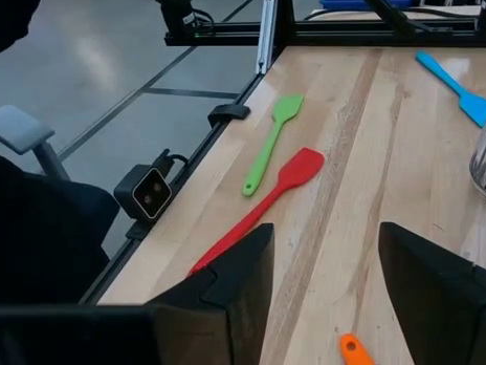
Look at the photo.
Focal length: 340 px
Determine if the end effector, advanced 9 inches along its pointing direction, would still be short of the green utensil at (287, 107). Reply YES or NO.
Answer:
YES
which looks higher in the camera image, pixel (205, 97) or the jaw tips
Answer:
Pixel (205, 97)
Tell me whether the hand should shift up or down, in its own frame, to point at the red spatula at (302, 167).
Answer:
Down
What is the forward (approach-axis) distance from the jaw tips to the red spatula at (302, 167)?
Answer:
About 11.3 inches
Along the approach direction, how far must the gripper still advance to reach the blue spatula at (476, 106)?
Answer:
About 13.6 inches
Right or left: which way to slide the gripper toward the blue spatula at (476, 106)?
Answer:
Right
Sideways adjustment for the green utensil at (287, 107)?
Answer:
0.7 inches left
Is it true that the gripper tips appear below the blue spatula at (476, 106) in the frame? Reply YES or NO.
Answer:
YES
